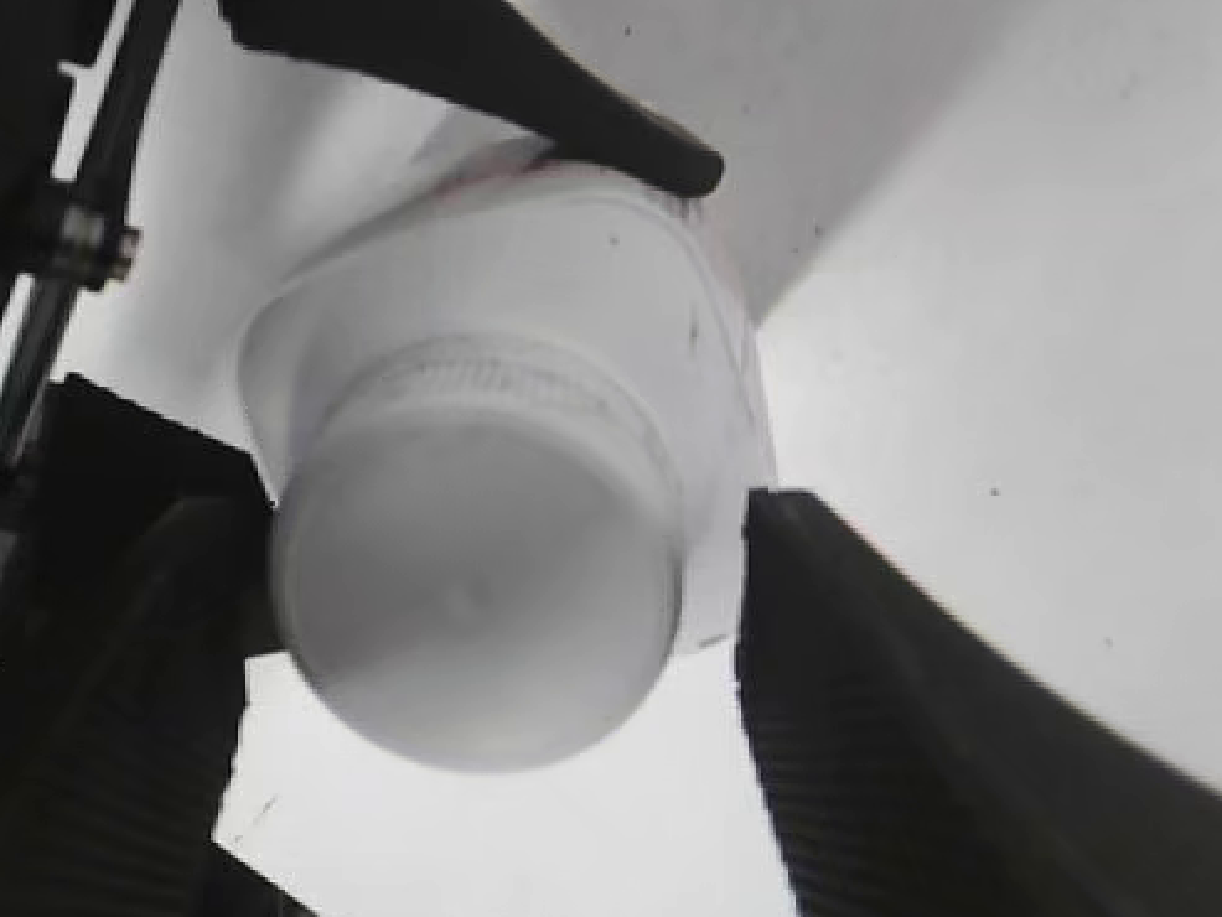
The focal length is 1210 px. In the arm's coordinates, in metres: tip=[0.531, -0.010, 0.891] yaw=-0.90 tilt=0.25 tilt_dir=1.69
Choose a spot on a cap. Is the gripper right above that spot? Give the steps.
Cap: pixel (479, 613)
Going straight down, the gripper lands at: (495, 587)
Error right in the picture ≈ 0.000 m
Error up in the picture ≈ 0.001 m
Picture right, in the arm's axes = (cos(yaw), sin(yaw)) = (cos(-0.90), sin(-0.90)) = (0.622, -0.783)
Picture up, in the arm's axes = (-sin(yaw), cos(yaw)) = (0.783, 0.622)
Move = error right × picture right + error up × picture up = 0.000 × (0.622, -0.783) + 0.001 × (0.783, 0.622) = (0.001, 0.001) m
Goal = tip + move = (0.531, -0.010) + (0.001, 0.001) = (0.532, -0.009) m
Length of the move = √(0.001² + 0.001²) = 0.001 m
Lined up (within 0.02 m)? 0.001 < 0.02, so yes
